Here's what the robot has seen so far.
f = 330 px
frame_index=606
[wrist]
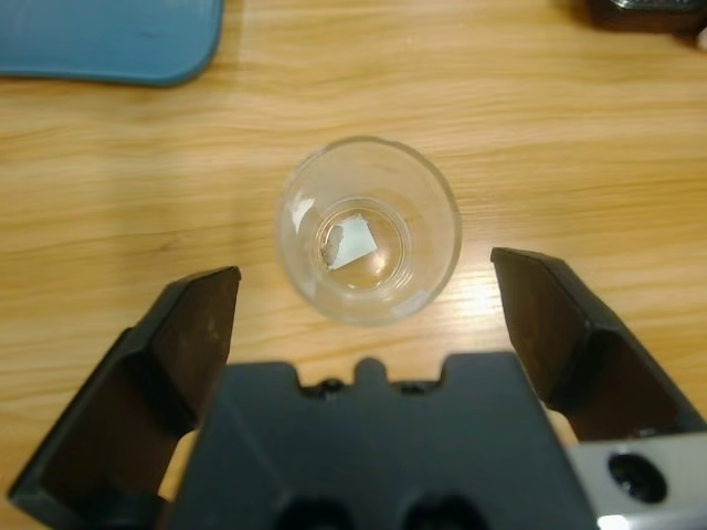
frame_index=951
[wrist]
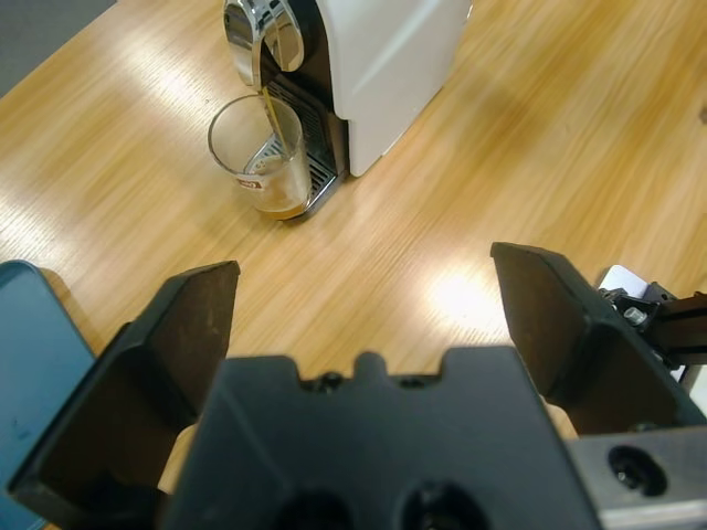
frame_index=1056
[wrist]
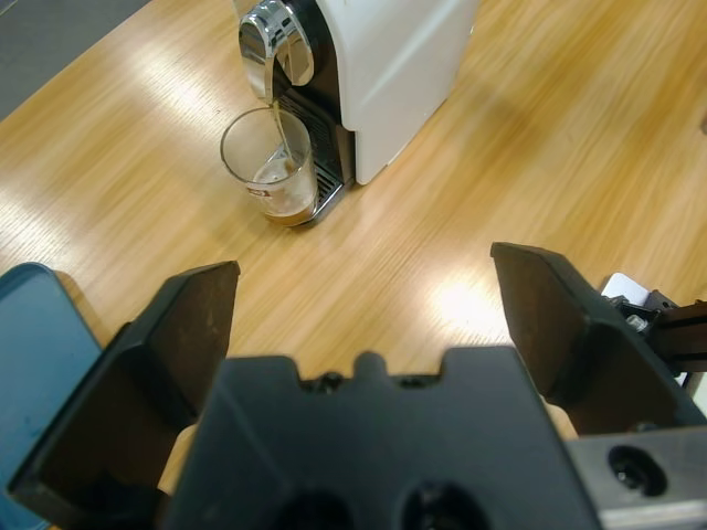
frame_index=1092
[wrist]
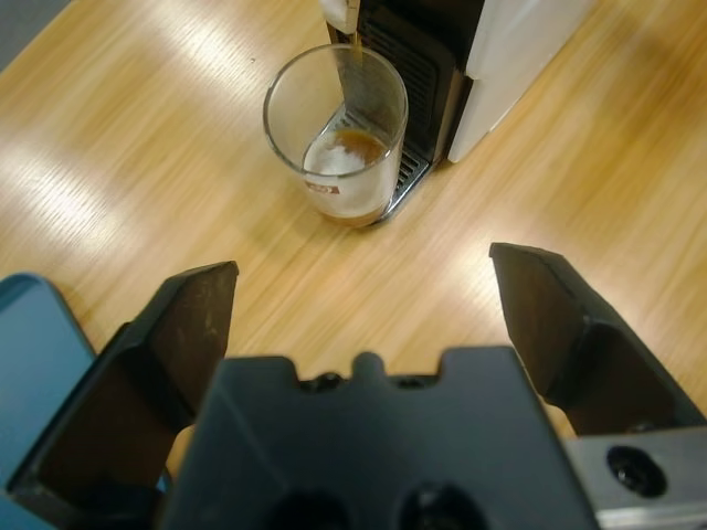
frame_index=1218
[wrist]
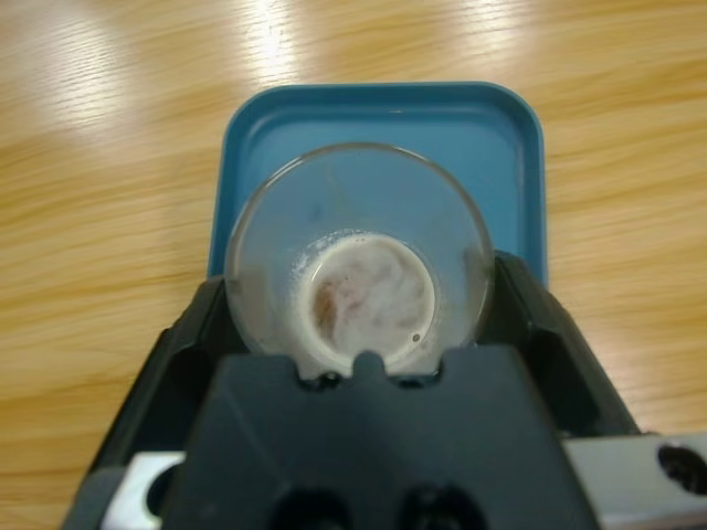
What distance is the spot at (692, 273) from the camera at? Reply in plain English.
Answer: About 15.9 cm from the camera.
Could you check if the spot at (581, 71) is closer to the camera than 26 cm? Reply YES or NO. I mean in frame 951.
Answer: NO
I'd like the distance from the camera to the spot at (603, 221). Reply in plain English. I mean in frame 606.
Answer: It's roughly 21.8 cm from the lens.
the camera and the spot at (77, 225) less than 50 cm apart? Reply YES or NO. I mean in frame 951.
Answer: YES
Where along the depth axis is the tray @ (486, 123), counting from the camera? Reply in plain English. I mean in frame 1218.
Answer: Around 18.0 cm.
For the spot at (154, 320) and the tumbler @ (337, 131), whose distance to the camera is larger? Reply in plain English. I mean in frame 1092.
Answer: The tumbler @ (337, 131) is more distant.
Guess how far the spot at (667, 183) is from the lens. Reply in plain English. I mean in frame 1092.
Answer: 25.3 cm.
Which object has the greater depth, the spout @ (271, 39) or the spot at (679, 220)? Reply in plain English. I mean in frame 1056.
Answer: The spot at (679, 220) lies farther out.
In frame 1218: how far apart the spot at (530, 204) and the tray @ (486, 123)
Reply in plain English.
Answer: Best guess: 5.2 cm.
